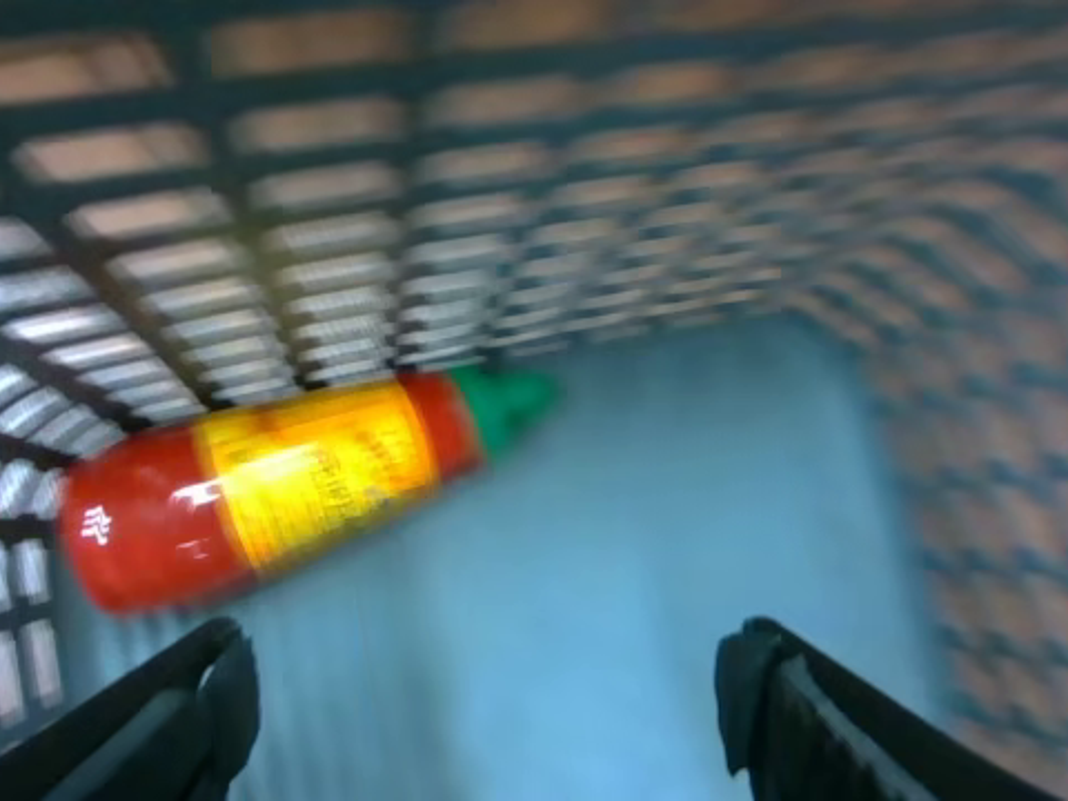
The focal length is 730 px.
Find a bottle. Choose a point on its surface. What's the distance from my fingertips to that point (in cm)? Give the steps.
Where the fingertips would meet: pixel (491, 658), depth: about 9.5 cm
Bottle: pixel (225, 492), depth: about 23.3 cm
Forward = object depth - fingertip depth = 23.3 - 9.5 = 13.8 cm
Right of the fingertips: about -8.7 cm
Down from the fingertips: about -0.5 cm
Straight-line distance = sqrt(forward^2 + right^2 + down^2) = sqrt(13.8^2 + (-8.7)^2 + (-0.5)^2) = 16.3 cm
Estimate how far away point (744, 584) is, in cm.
32.0
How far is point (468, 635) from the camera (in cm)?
30.0
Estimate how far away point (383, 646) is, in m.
0.295
